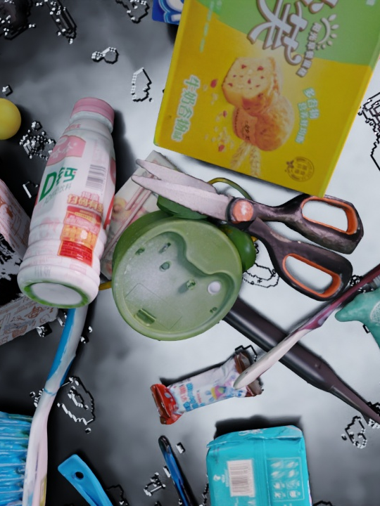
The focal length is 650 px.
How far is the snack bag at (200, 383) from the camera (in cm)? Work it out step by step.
Edge pixels: (152, 396), (253, 362)
Physical span across the line of sight ≈ 10.2 cm
Span in the image = √((253 − 152)² + (396 − 362)²) = 107 px
Distance = focal length × physical span / span in the image = 650 × 10.2 / 107 = 62.0 cm
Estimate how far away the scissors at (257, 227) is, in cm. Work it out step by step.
Edge pixels: (131, 178), (353, 251)
Physical span across the line of sight ≈ 19.9 cm
Span in the image = √((353 − 131)² + (251 − 178)²) = 234 px
Distance = focal length × physical span / span in the image = 650 × 19.9 / 234 = 55.3 cm
